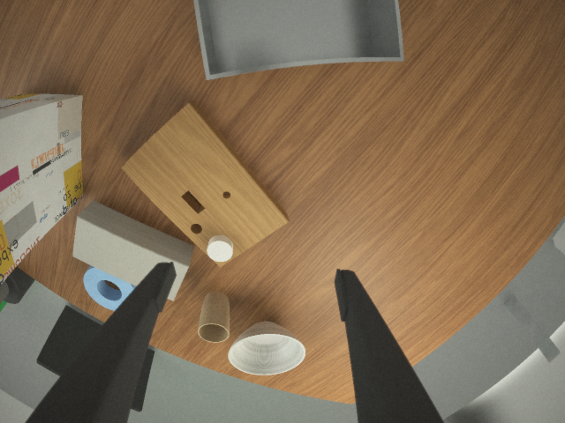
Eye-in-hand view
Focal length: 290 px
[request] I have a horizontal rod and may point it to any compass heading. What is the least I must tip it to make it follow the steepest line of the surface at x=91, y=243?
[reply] 0°
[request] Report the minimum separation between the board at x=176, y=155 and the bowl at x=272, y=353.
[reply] 3 inches
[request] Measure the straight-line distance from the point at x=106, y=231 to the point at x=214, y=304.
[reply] 5 inches
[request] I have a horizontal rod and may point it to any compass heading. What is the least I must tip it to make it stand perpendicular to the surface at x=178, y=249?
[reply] 0°
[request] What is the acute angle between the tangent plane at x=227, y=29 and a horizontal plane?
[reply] 0°
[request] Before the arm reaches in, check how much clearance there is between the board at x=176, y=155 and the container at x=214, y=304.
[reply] 2 inches
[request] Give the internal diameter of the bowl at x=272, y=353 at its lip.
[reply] 3 inches
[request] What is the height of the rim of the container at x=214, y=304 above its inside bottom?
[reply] 2 inches
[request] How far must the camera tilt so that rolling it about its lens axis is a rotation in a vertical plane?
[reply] 62°
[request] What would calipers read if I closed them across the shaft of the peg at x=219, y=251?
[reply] 1 inch
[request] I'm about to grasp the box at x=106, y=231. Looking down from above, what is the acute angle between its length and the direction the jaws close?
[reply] 28°
